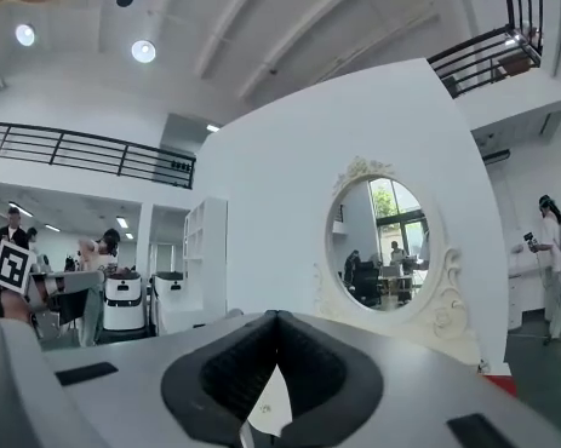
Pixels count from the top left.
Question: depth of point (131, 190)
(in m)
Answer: 2.87 m.

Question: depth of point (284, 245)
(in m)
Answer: 1.13 m.

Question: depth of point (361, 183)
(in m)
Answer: 0.79 m.

